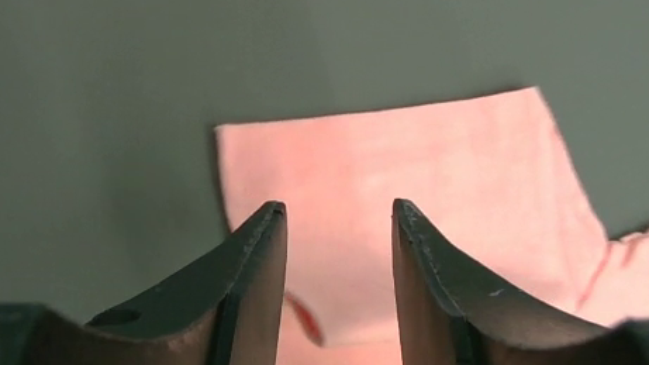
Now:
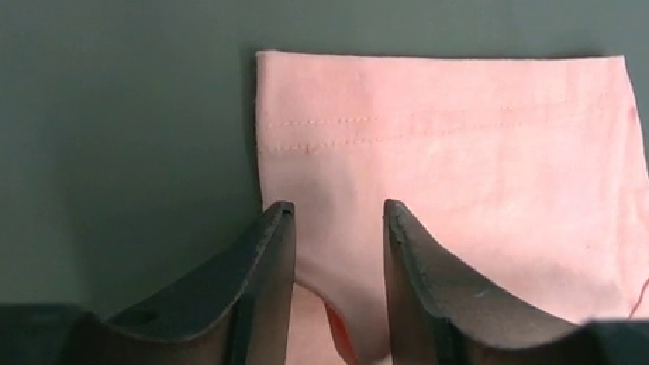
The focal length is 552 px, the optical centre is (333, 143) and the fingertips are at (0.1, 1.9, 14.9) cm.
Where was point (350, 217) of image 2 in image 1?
[307, 242]
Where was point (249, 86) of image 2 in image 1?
[213, 154]
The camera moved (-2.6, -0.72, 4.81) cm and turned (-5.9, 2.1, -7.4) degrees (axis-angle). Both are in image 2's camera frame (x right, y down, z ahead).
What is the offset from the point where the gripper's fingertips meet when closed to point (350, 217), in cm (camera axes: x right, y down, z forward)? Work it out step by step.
In image 1: (307, 242)
Lens distortion: small
Without the rotation = (307, 242) rotated by (5.9, -2.1, 7.4) degrees = (278, 179)
Parallax in x = 278 - 350 = -72 px
Pixels from centre = 278 - 333 = -55 px
Depth = (focal length * move right - pixels from centre * move ahead) / parallax = (552 * (-2.6) - (-55) * 4.81) / (-72) = (-1435.2 - (-264.55)) / (-72) = -1170.65 / (-72) = 16.3 cm
Right of the camera = (x - centre x) * depth / focal length = (350 - 333) * 16.3 / 552 = 0.5 cm
Down from the camera = (y - centre y) * depth / focal length = (217 - 143) * 16.3 / 552 = 2.2 cm
Offset = (right, down, depth) - fingertips = (0.5, 2.2, 16.3) - (0.1, 1.9, 14.9) = (0.4, 0.3, 1.4) cm
Between the fingers? maybe
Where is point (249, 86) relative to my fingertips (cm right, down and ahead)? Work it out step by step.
In image 1: (213, 154)
Lens distortion: small
Without the rotation = (213, 154) rotated by (5.9, -2.1, 7.4) degrees = (194, 80)
Parallax in x = 194 - 249 = -55 px
Pixels from centre = 194 - 333 = -139 px
Depth = (focal length * move right - pixels from centre * move ahead) / parallax = (552 * (-2.6) - (-139) * 4.81) / (-55) = (-1435.2 - (-668.59)) / (-55) = -766.61 / (-55) = 13.9 cm
Right of the camera = (x - centre x) * depth / focal length = (249 - 333) * 13.9 / 552 = -2.1 cm
Down from the camera = (y - centre y) * depth / focal length = (86 - 143) * 13.9 / 552 = -1.4 cm
Offset = (right, down, depth) - fingertips = (-2.1, -1.4, 13.9) - (0.1, 1.9, 14.9) = (-2.2, -3.3, -1.0) cm
Between the fingers? no
